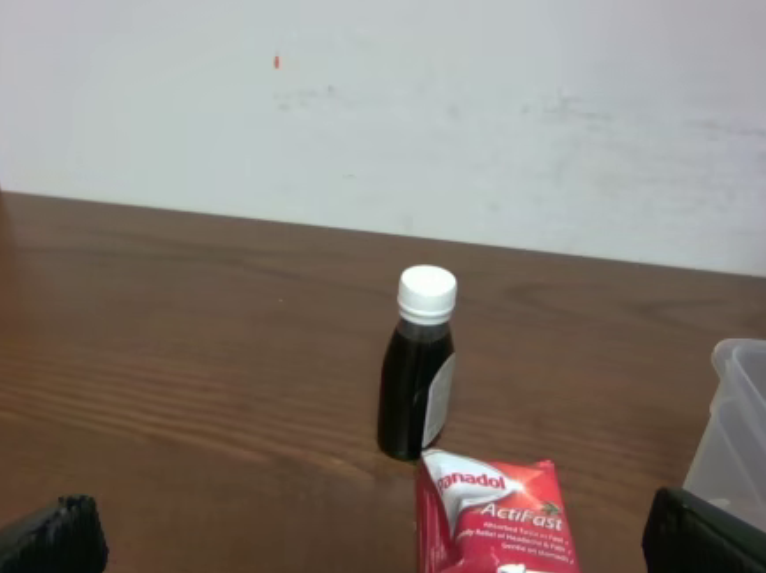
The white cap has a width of 3 cm.
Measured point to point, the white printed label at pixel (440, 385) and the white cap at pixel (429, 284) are 6 cm apart.
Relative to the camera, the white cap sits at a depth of 30 cm.
